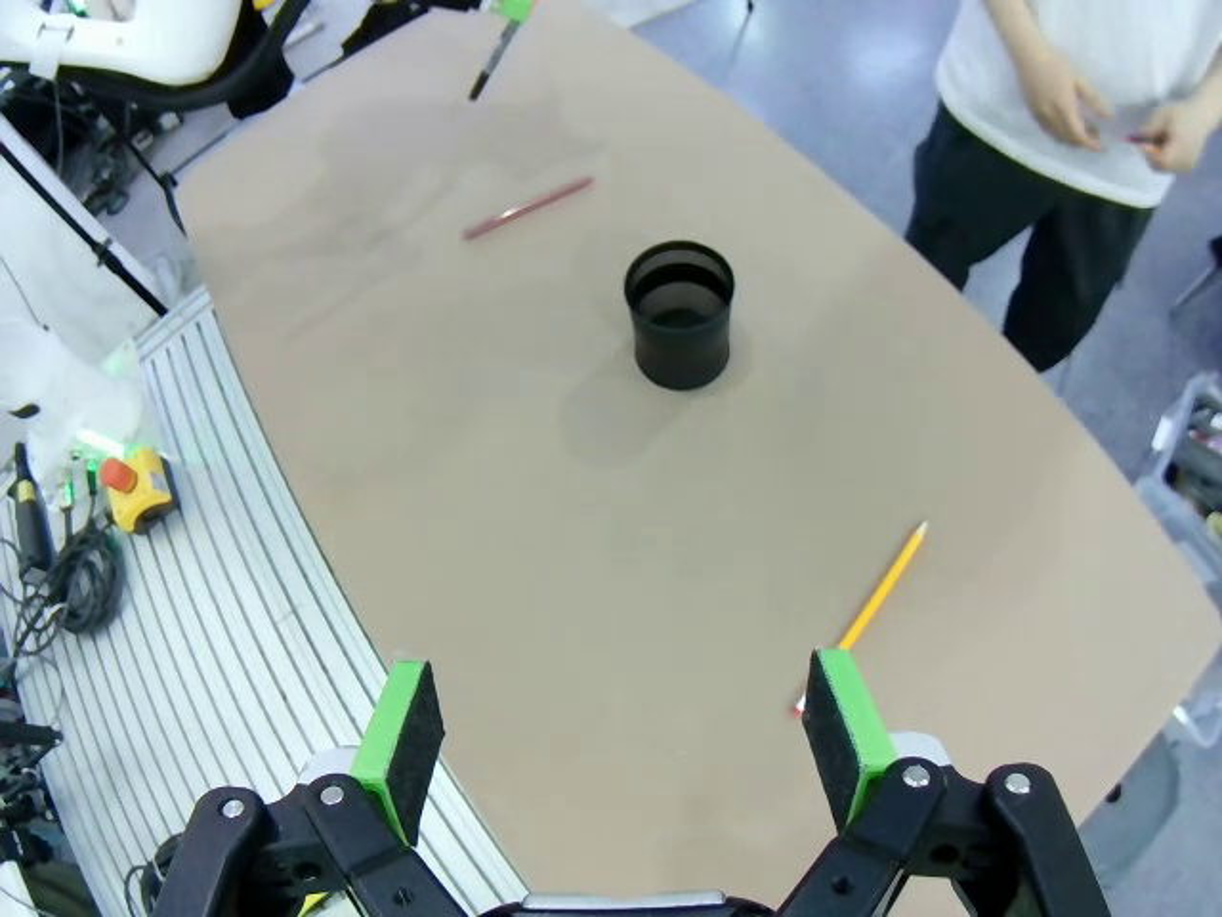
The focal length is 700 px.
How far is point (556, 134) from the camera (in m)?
0.700
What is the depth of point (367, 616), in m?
0.548
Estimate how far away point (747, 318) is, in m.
0.597
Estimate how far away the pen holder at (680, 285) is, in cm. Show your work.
Real size: about 12.0 cm
Edges: (679, 241), (679, 388)
Size in pixels = 388 - 241 = 147 px
Distance = focal length * real size / size in pixels = 700 * 12.0 / 147 = 57.1 cm
